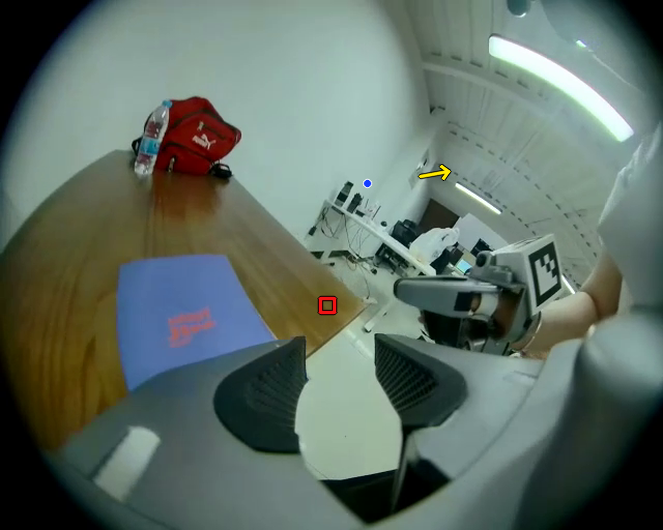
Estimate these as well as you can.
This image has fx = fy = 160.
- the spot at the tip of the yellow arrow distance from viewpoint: 129.7 inches
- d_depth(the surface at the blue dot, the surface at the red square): 59.2 inches
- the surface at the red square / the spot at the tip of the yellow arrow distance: 194.7 inches
